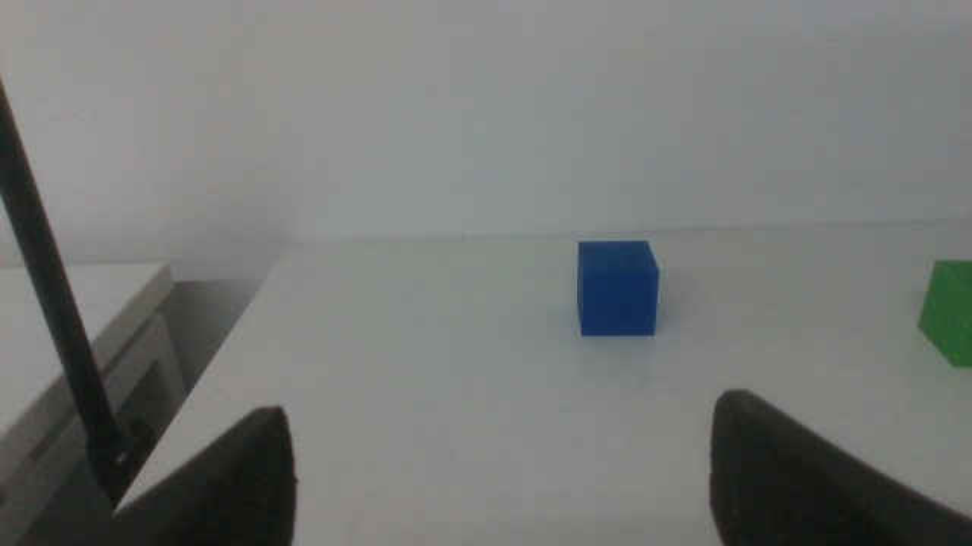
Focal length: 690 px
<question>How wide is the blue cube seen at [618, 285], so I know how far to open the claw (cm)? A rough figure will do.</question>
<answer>Looks like 5cm.</answer>
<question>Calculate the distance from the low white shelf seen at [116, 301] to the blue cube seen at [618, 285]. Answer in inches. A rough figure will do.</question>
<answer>The distance is about 16in.</answer>
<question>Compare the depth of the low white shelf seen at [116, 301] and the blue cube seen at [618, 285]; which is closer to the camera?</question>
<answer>the blue cube</answer>
